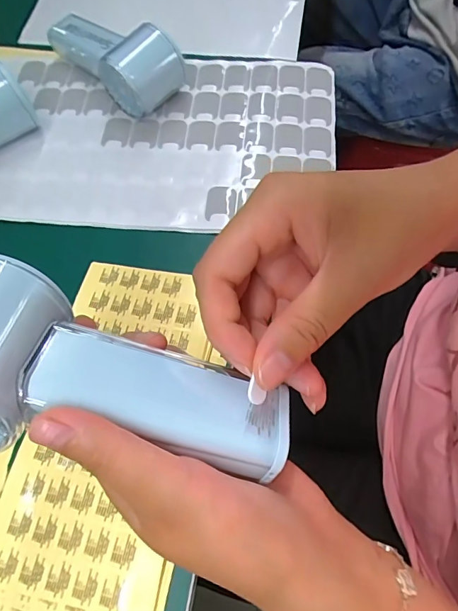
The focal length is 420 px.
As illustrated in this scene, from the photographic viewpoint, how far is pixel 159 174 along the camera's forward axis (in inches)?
14.47

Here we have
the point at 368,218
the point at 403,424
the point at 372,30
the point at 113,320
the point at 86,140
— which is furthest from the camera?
the point at 372,30

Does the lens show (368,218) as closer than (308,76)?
Yes

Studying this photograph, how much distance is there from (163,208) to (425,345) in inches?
9.33

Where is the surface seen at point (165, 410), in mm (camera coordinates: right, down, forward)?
(-24, 40, 160)

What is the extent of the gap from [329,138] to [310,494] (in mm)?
308

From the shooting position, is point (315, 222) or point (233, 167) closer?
point (315, 222)

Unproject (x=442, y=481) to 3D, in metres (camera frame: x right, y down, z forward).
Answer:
(0.153, 0.126, 0.307)

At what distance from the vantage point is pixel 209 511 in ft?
0.466

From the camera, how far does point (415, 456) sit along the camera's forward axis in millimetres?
332

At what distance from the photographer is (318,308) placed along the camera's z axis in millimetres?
161

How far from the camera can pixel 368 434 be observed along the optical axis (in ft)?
1.332

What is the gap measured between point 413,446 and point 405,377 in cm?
5.4

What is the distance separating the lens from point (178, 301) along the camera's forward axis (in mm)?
317

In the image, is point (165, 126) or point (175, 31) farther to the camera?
point (175, 31)

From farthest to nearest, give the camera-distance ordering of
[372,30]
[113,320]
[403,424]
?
[372,30]
[403,424]
[113,320]

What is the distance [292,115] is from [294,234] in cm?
27.1

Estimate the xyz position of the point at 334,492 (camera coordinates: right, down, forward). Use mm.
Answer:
(104, 184, 420)

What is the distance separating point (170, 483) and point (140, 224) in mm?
247

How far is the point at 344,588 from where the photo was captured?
0.523ft

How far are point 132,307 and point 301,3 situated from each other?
391mm

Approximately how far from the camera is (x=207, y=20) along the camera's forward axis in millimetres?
500

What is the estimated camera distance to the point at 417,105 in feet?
1.999
